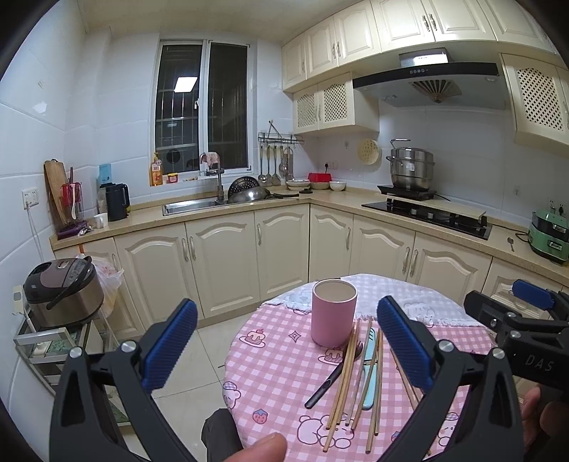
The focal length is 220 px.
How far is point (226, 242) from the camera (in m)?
1.285
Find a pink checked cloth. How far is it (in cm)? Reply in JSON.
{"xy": [275, 366], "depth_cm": 33.3}
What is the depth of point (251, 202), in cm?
137.6
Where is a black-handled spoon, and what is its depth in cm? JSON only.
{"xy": [319, 393], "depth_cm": 27.3}
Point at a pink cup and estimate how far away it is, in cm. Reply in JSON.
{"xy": [333, 310], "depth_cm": 34.6}
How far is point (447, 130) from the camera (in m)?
1.028
